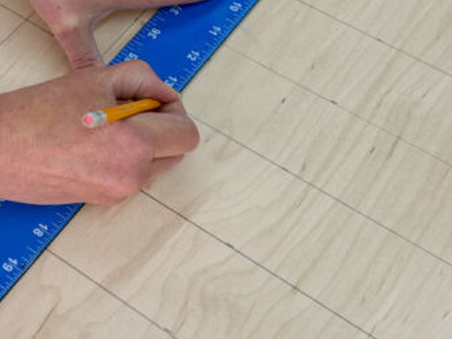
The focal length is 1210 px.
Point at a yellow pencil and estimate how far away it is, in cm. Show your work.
Pixel: (118, 112)
Edges: (81, 122), (158, 101)
Size in pixels = sqrt((158 - 81)^2 + (122 - 101)^2) = 80 px
Actual size: about 4.5 cm
Distance from the camera = focal length * actual size / size in pixels = 1210 * 4.5 / 80 = 68.1 cm
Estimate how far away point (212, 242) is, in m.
0.70
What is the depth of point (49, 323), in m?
0.67
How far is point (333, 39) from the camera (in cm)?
78.1
